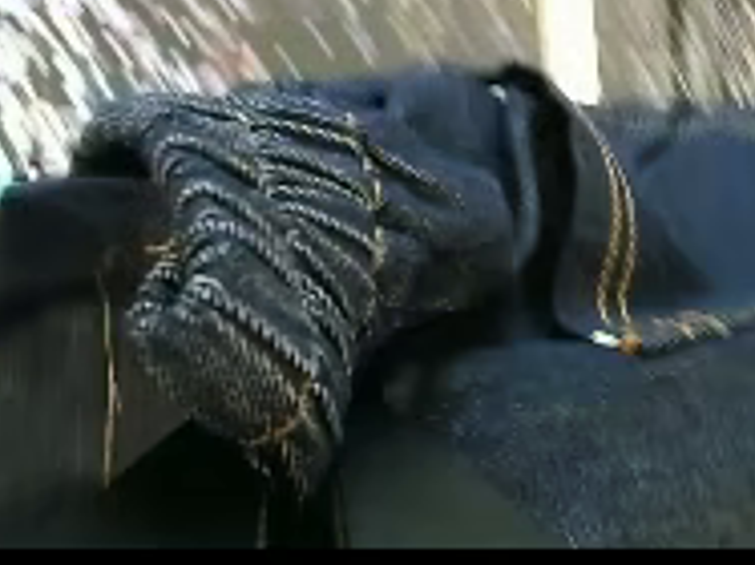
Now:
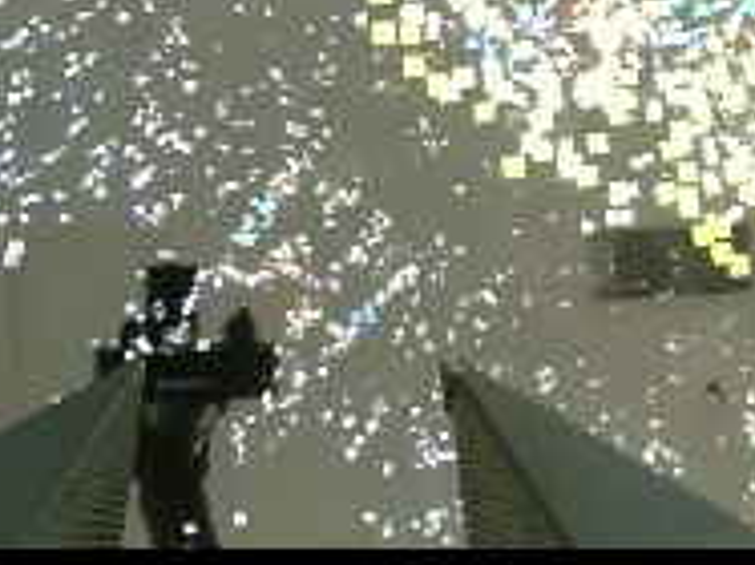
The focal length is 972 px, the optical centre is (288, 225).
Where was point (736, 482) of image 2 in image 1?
out of view
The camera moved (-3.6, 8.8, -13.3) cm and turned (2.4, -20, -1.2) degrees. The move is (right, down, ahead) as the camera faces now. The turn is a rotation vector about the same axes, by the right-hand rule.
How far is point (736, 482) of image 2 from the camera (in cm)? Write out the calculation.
Match in image 1: out of view, so can't triangulate
Depth by eye: about 42.6 cm
